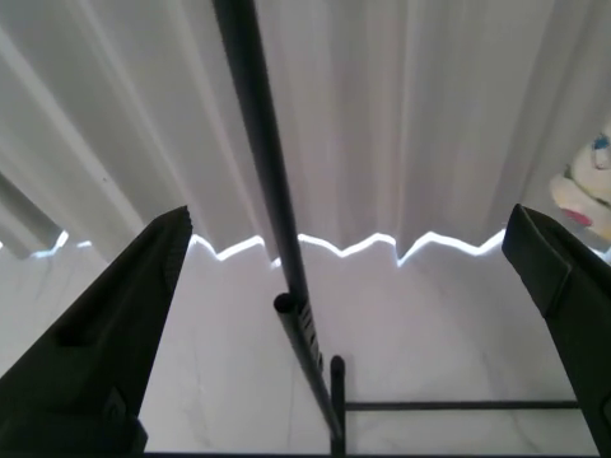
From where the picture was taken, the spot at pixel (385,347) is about 1.109 m away.
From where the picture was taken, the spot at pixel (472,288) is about 1.173 m away.
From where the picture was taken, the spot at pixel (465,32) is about 0.751 m away.
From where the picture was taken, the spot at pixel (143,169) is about 1.086 m away.
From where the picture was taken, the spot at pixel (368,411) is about 1.020 m away.
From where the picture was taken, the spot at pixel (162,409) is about 1.075 m away.
